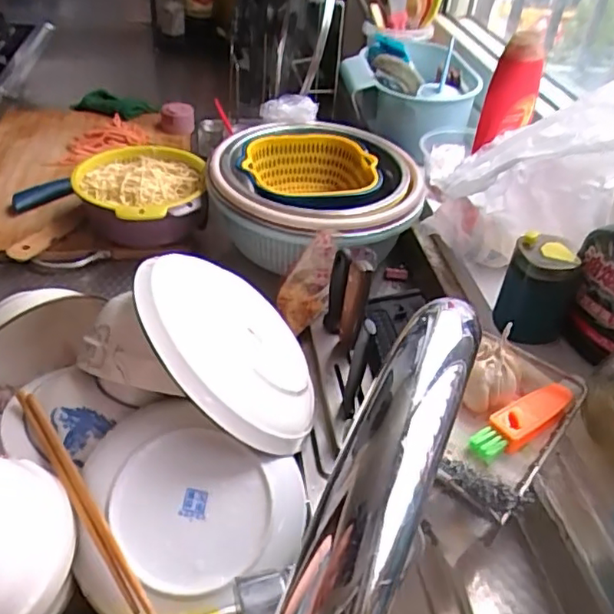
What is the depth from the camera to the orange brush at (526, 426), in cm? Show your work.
Edge pixels: (475, 457), (563, 385)
Physical size parallel to the image plane ~ 8.2 cm
Size in pixels = sqrt((563 - 475)**2 + (457 - 385)**2) = 114 px
Focal length ~ 600 px
Depth = focal length * physical size / size in pixels = 600 * 8.2 / 114 = 43.2 cm
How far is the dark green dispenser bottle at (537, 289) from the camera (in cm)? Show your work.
Edge pixels: (556, 236), (520, 343)
Physical size parallel to the image plane ~ 10.2 cm
Size in pixels = sqrt((556 - 520)**2 + (343 - 236)**2) = 113 px
Depth = focal length * physical size / size in pixels = 600 * 10.2 / 113 = 54.2 cm
